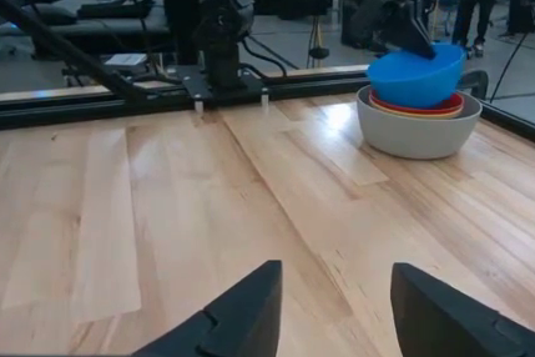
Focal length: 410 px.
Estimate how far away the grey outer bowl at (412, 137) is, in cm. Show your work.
True size ≈ 14.0 cm
Edge pixels: (359, 120), (473, 128)
Size in pixels = sqrt((473 - 359)^2 + (128 - 120)^2) = 114 px
Distance = focal length * true size / size in pixels = 410 * 14.0 / 114 = 50.4 cm
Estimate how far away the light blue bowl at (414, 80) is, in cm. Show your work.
True size ≈ 10.5 cm
Edge pixels: (373, 87), (461, 70)
Size in pixels = sqrt((461 - 373)^2 + (87 - 70)^2) = 90 px
Distance = focal length * true size / size in pixels = 410 * 10.5 / 90 = 47.8 cm
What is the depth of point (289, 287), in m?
0.31
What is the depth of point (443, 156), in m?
0.51
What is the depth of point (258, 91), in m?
0.66
